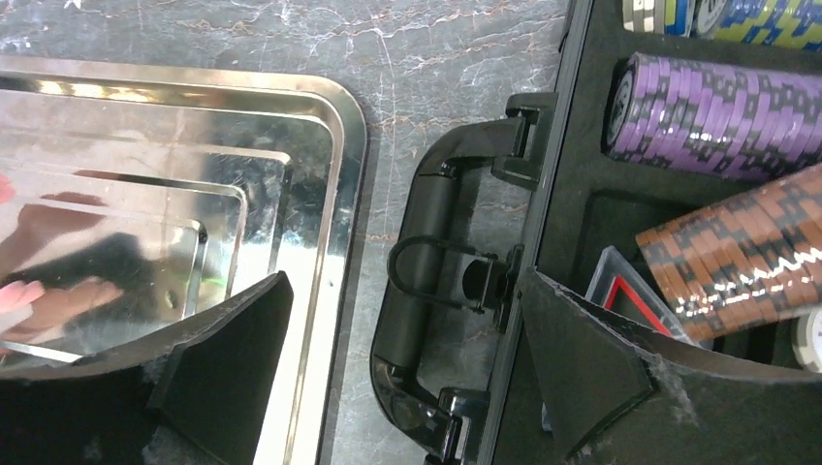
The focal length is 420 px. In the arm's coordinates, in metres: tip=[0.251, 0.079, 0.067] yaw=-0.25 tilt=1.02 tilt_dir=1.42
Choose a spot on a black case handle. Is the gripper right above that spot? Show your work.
Black case handle: at (427, 252)
Spot straight below the gripper: (419, 281)
Offset right in the picture ≈ 0.004 m
Offset up in the picture ≈ 0.013 m
Picture right, in the arm's axes = (cos(yaw), sin(yaw)) = (cos(-0.25), sin(-0.25)) = (0.969, -0.247)
Picture up, in the arm's axes = (-sin(yaw), cos(yaw)) = (0.247, 0.969)
Move = offset right × picture right + offset up × picture up = 0.004 × (0.969, -0.247) + 0.013 × (0.247, 0.969) = (0.007, 0.012) m
New position = tip + move = (0.251, 0.079) + (0.007, 0.012) = (0.258, 0.091) m
Length of the move = √(0.007² + 0.012²) = 0.014 m
Lined up (within 0.02 m)? 0.014 < 0.02, so yes
